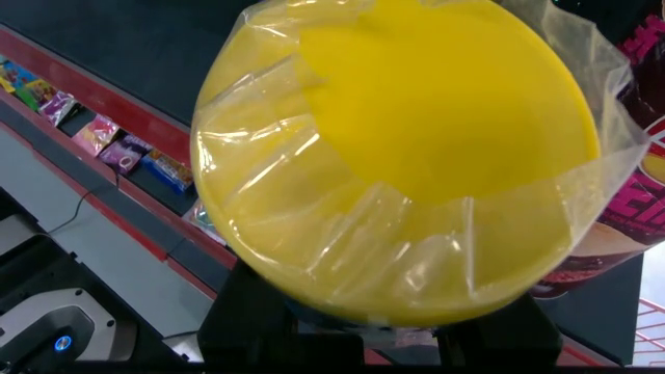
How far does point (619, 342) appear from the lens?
0.23 metres

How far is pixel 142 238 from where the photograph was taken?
1.19m

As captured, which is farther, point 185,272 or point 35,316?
point 185,272

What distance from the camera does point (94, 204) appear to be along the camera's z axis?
1276 millimetres

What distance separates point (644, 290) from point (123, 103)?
0.51 m

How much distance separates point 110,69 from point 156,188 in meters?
0.44

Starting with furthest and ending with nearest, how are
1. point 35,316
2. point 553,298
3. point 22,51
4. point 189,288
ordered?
point 189,288 > point 22,51 > point 35,316 > point 553,298

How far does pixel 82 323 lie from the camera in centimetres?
37.0

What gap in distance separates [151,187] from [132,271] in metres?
0.53

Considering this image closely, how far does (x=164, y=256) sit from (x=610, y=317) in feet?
3.96

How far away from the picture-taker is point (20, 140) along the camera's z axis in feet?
4.66

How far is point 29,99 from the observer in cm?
97.5

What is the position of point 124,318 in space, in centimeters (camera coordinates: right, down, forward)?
(-23.3, 14.6, 37.8)

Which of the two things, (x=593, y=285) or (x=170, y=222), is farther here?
(x=170, y=222)

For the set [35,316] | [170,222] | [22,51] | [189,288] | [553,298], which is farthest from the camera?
[189,288]

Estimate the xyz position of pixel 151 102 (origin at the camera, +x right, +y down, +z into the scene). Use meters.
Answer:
(-0.200, -0.095, 0.375)

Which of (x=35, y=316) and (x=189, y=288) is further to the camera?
(x=189, y=288)

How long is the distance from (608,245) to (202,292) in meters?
1.14

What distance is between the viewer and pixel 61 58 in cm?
43.0

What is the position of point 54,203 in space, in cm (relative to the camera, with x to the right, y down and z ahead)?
(-106.3, 5.8, 129.4)

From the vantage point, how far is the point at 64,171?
130.0cm

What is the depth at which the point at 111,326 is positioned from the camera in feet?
1.20

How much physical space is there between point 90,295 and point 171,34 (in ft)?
1.13
